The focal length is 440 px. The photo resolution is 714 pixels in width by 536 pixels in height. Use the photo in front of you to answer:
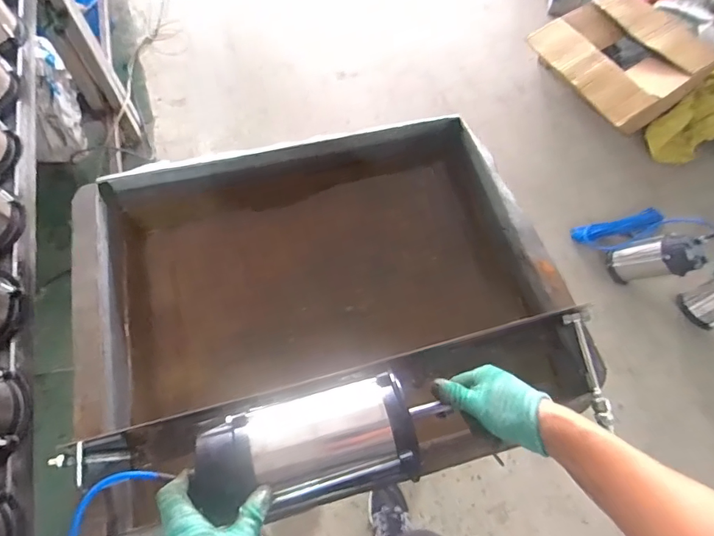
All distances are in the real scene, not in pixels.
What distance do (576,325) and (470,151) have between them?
36.9 centimetres

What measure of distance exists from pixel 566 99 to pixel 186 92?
1.59m

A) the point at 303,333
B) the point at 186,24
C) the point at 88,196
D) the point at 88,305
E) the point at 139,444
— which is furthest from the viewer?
the point at 186,24

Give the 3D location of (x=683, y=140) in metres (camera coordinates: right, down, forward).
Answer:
(1.196, -0.472, 1.632)

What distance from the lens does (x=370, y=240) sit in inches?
36.27

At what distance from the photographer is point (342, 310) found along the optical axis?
884 mm

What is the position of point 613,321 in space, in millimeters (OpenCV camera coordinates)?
(846, 173, 1500)

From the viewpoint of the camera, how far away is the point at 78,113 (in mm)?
1442

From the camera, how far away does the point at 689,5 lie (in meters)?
1.80

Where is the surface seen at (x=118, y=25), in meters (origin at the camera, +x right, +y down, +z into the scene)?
(-1.050, -1.067, 1.838)

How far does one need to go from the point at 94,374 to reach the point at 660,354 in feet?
5.14

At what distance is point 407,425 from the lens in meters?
0.51

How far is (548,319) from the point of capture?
68.8 centimetres

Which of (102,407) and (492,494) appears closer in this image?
(102,407)

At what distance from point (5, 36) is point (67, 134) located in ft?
2.34

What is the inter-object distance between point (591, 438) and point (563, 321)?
25.1 centimetres

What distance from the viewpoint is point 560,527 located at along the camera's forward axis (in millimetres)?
1177

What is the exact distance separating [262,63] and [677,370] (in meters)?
1.91

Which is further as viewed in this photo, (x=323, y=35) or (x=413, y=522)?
(x=323, y=35)

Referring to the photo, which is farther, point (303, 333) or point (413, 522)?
point (413, 522)

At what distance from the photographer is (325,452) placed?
0.51 m

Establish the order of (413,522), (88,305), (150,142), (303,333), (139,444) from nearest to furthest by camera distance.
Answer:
(139,444), (88,305), (303,333), (413,522), (150,142)

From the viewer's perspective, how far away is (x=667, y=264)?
1.37 metres
